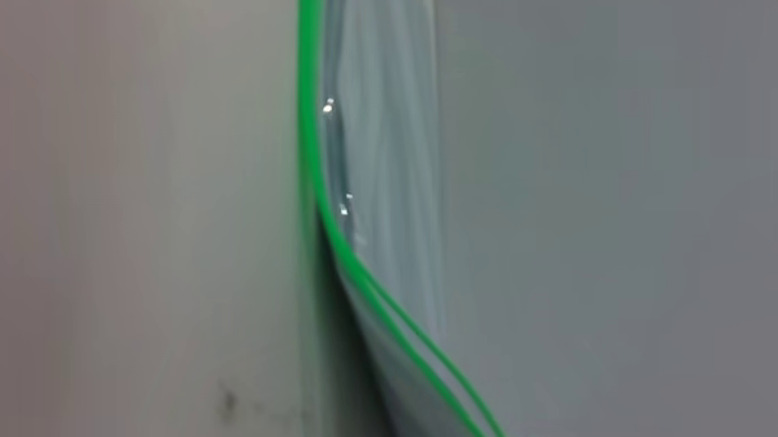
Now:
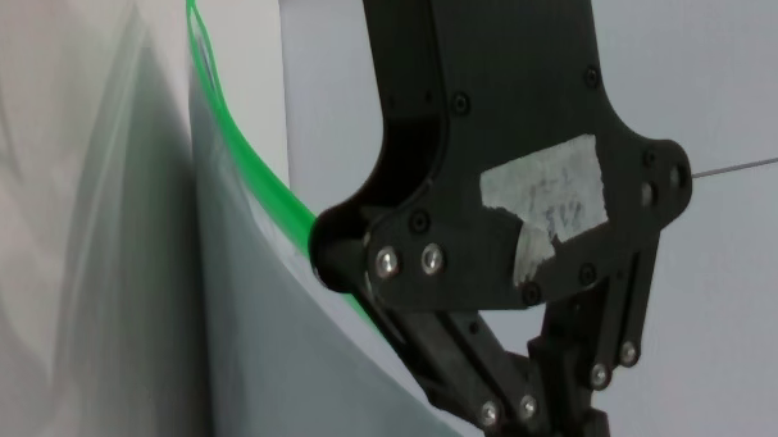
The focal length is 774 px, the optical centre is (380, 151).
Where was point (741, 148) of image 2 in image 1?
out of view
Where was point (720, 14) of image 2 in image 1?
out of view
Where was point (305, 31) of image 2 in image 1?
out of view
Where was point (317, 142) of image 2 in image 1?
out of view
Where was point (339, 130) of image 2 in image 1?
out of view
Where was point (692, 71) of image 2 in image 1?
out of view
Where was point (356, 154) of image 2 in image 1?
out of view
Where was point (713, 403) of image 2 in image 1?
out of view
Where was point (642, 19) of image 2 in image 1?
out of view
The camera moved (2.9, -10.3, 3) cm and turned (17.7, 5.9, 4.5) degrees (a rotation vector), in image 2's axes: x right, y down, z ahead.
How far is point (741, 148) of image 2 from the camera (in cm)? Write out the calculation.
In image 1: out of view, so can't triangulate
Depth ≈ 56.1 cm
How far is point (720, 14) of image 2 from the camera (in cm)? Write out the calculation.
In image 1: out of view, so can't triangulate
Depth ≈ 63.3 cm
